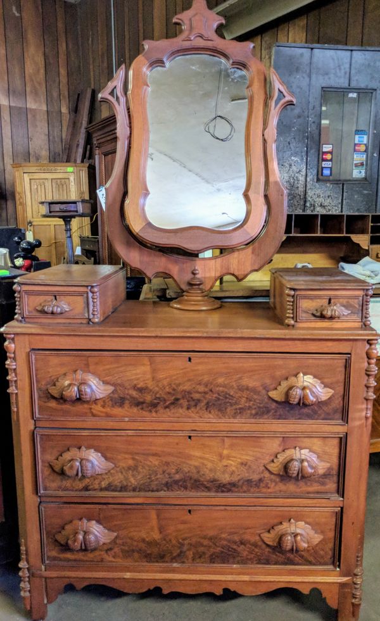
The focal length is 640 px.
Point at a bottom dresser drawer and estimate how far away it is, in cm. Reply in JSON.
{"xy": [190, 536], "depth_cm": 186.6}
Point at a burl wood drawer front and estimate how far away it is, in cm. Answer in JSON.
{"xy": [188, 387], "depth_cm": 178.8}
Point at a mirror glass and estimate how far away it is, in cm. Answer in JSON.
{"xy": [197, 144], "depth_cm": 205.2}
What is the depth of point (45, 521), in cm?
187.0
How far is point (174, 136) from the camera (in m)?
2.032
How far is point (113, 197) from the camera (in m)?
1.971
